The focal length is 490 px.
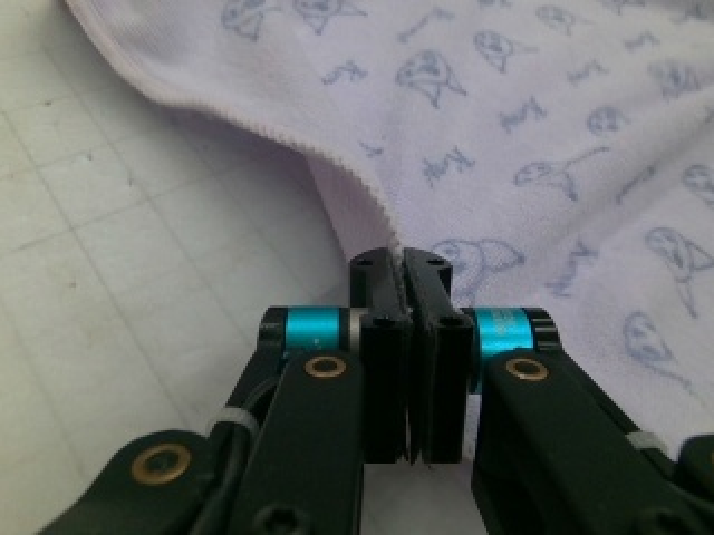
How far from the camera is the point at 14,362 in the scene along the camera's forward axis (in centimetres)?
9.9

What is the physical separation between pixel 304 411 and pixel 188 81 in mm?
112

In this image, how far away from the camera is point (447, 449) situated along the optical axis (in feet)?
0.263

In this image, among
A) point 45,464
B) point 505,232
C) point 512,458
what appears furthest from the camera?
point 505,232

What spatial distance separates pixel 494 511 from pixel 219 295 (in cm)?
7.7

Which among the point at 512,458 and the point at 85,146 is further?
the point at 85,146

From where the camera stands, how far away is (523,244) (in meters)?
0.139

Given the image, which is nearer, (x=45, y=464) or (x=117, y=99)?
(x=45, y=464)

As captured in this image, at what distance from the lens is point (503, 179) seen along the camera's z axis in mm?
159

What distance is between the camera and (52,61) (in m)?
0.150

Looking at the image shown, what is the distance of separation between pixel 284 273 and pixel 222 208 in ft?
0.087

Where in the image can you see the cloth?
[567, 134]

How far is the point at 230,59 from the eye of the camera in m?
0.151

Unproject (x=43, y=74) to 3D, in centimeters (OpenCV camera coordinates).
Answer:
(-9.6, -5.9, 14.6)

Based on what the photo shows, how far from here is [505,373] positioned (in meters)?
0.071

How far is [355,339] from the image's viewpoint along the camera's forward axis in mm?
83

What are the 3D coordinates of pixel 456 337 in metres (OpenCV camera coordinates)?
(0.016, 0.011, 0.077)

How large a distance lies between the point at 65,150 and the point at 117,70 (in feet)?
0.093
